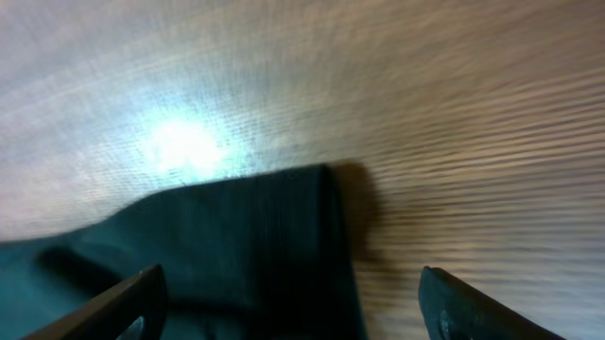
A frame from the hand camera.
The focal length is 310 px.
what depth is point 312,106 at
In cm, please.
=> I'd estimate 12.8 cm.
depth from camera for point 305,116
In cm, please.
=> It's about 12.9 cm away.
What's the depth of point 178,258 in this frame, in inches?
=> Somewhere near 6.4 in.
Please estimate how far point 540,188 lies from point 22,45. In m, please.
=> Somewhere around 0.298 m.
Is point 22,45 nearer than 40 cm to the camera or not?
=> Yep
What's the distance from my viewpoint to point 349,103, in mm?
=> Around 122 mm.
